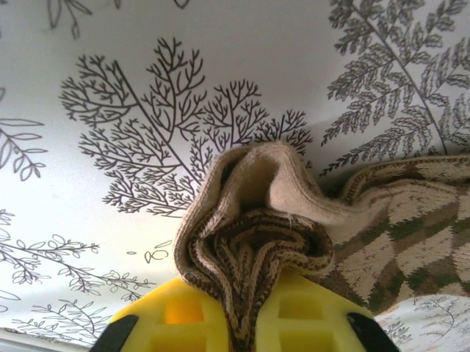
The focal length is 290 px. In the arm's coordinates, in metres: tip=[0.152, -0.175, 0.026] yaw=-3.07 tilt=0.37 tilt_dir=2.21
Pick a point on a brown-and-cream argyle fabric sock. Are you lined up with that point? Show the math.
Brown-and-cream argyle fabric sock: at (260, 219)
Going straight down, the gripper lands at: (233, 239)
Offset right in the image ≈ 0.006 m
Offset up in the image ≈ 0.026 m
Image right, in the arm's axes = (cos(yaw), sin(yaw)) = (cos(-3.07), sin(-3.07)) = (-0.997, -0.072)
Image up, in the arm's axes = (-sin(yaw), cos(yaw)) = (0.072, -0.997)
Move = offset right · image right + offset up · image up = 0.006 · (-0.997, -0.072) + 0.026 · (0.072, -0.997) = (-0.004, -0.026) m
New position = tip + move = (0.152, -0.175) + (-0.004, -0.026) = (0.148, -0.201) m
Length of the move = √((-0.004)² + (-0.026)²) = 0.026 m
Lined up (within 0.02 m)? 0.026 ≥ 0.02, so no
